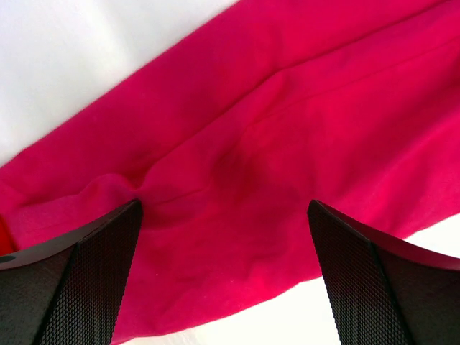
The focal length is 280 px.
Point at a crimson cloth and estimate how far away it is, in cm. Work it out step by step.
Location: (288, 103)
Edge pixels: (195, 32), (308, 279)
Size in the image = √((308 - 195)² + (279 - 32)²) = 272 px
Actual size ≈ 16.2 cm
Distance from the camera = focal length · actual size / size in the image = 280 · 16.2 / 272 = 16.7 cm
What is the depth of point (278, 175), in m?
0.17
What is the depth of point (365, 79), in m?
0.15
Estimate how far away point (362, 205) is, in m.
0.16
